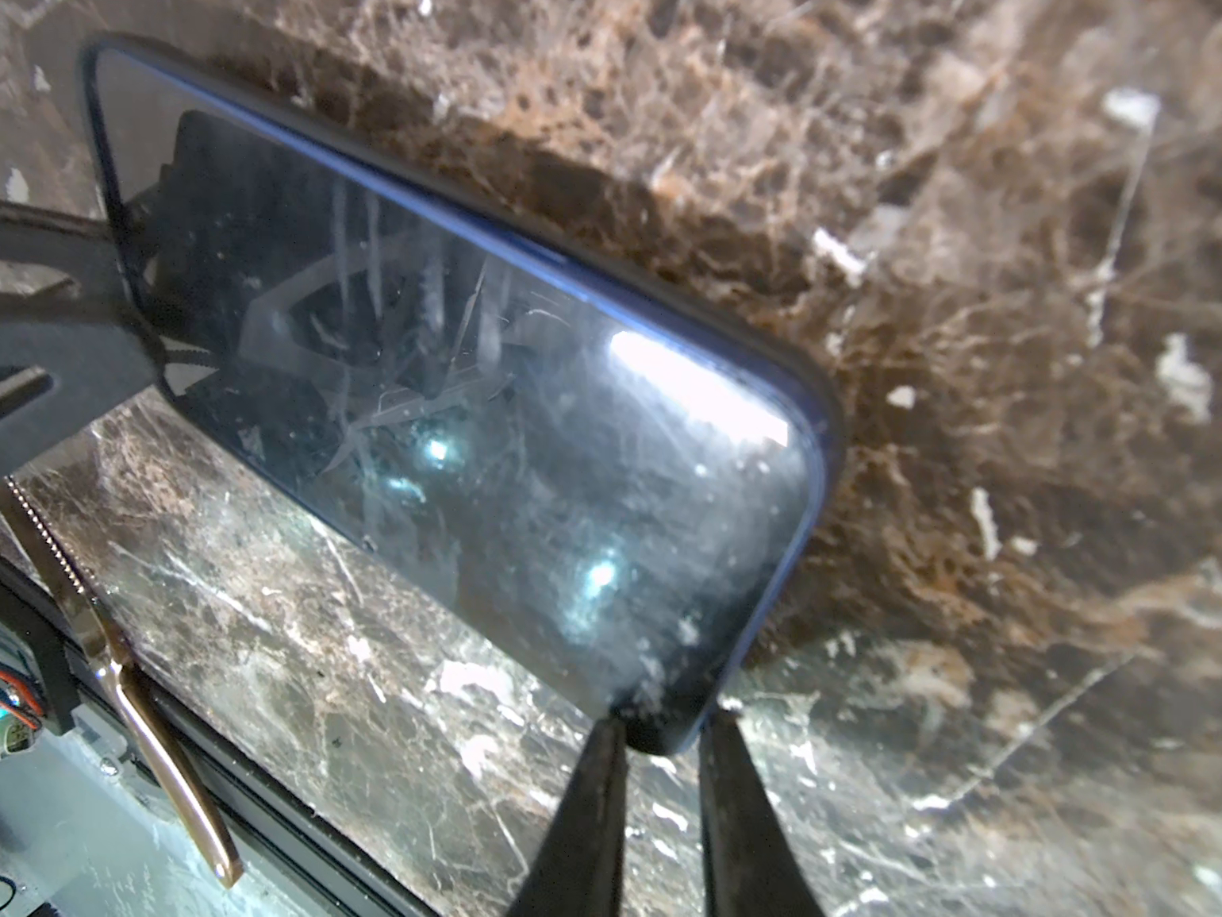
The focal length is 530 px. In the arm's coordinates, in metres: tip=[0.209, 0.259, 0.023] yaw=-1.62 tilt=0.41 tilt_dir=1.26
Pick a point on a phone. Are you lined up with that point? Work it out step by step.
Phone: pixel (566, 445)
Where the gripper would land: (659, 741)
Offset right in the picture: about -0.013 m
Offset up in the picture: about 0.051 m
Picture right, in the arm's axes = (cos(yaw), sin(yaw)) = (cos(-1.62), sin(-1.62)) = (-0.049, -0.999)
Picture up, in the arm's axes = (-sin(yaw), cos(yaw)) = (0.999, -0.049)
Move = offset right * picture right + offset up * picture up = -0.013 * (-0.049, -0.999) + 0.051 * (0.999, -0.049) = (0.052, 0.010) m
New position = tip + move = (0.209, 0.259) + (0.052, 0.010) = (0.261, 0.269) m
Distance to move = sqrt(0.052^2 + 0.010^2) = 0.053 m
Lined up (within 0.02 m)? 0.053 >= 0.02, so no
